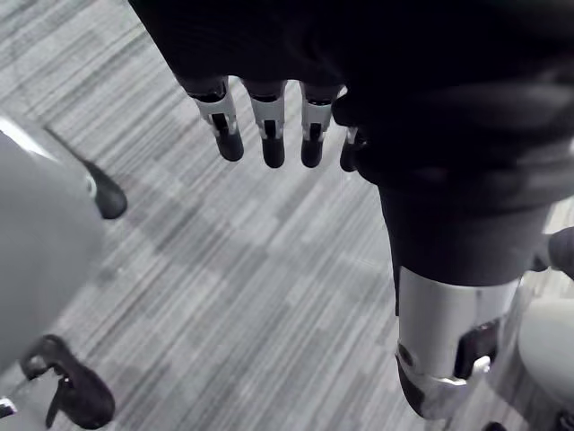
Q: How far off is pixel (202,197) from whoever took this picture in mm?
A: About 580 mm.
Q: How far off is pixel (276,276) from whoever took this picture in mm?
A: About 613 mm.
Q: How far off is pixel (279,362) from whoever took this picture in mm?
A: About 602 mm.
